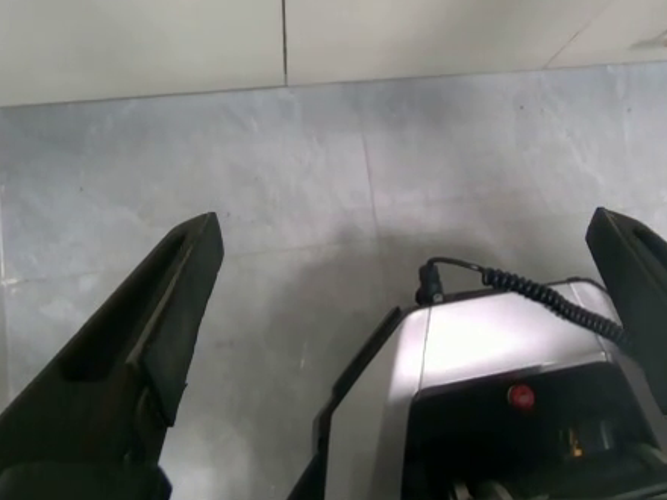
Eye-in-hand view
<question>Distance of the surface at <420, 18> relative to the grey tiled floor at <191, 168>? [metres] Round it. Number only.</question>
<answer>0.41</answer>
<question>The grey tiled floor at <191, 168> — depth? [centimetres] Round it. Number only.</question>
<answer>79</answer>
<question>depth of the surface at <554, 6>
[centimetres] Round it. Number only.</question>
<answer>62</answer>
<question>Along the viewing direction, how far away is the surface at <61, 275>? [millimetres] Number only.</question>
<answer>754</answer>
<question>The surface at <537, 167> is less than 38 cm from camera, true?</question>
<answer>no</answer>
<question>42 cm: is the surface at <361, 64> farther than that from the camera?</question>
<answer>yes</answer>
